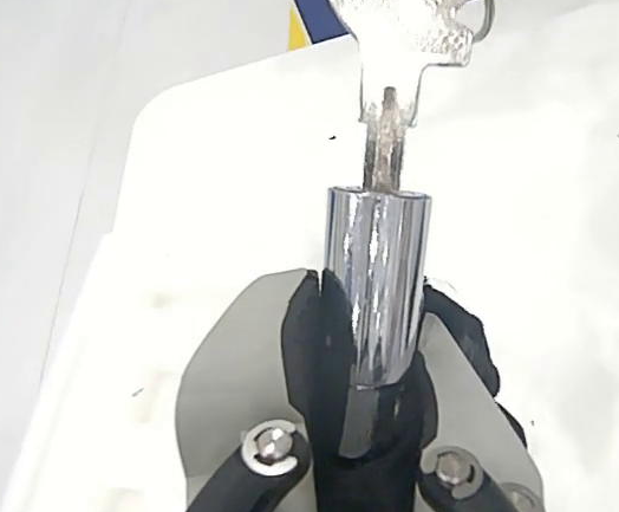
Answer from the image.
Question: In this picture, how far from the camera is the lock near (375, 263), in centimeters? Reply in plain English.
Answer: Its depth is about 10 cm.

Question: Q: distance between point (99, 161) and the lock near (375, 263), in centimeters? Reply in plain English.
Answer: The distance is about 173 cm.

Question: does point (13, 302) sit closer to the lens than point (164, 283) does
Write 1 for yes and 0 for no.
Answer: 0

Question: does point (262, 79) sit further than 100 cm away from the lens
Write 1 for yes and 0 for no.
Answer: 0

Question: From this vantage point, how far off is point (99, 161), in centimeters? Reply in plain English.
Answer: 170 cm.

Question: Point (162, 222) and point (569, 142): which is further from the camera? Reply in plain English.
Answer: Point (162, 222) is deeper.

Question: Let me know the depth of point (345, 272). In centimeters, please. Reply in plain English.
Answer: It's roughly 11 cm from the lens.

